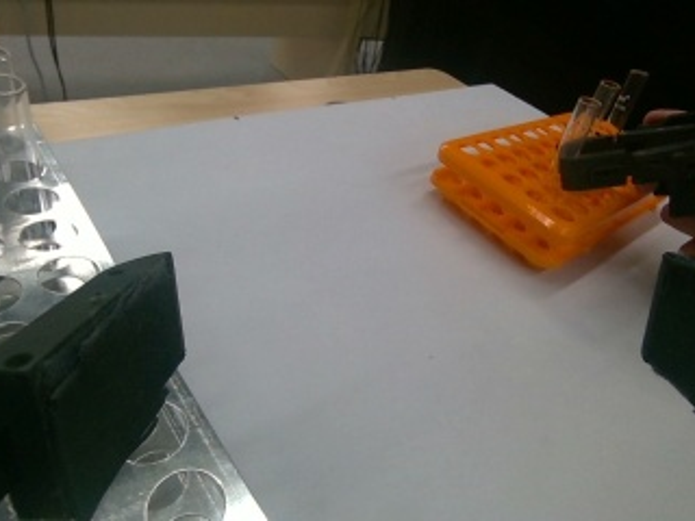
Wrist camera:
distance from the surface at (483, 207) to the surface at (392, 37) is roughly 129.5 cm
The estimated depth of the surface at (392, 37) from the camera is 147.6 cm.
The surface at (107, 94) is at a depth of 176.8 cm.
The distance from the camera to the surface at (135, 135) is 37.5 cm.
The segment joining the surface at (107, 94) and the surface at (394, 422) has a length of 191.7 cm.
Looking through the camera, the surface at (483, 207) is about 36.2 cm away.
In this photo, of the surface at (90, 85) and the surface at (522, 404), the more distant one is the surface at (90, 85).
